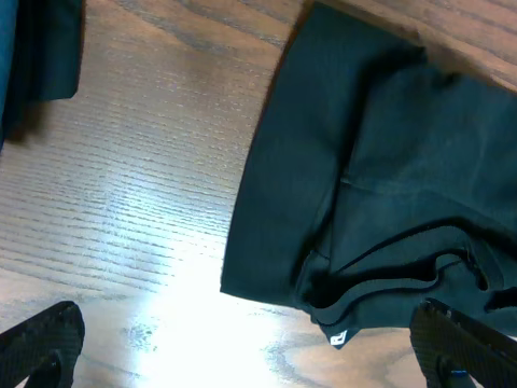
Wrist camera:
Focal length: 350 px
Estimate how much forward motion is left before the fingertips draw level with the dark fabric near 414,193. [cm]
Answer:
16.1
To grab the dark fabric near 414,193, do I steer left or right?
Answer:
right
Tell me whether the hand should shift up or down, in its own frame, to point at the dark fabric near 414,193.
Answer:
down
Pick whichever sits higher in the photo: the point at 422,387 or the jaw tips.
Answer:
the jaw tips
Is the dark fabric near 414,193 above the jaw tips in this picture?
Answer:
yes
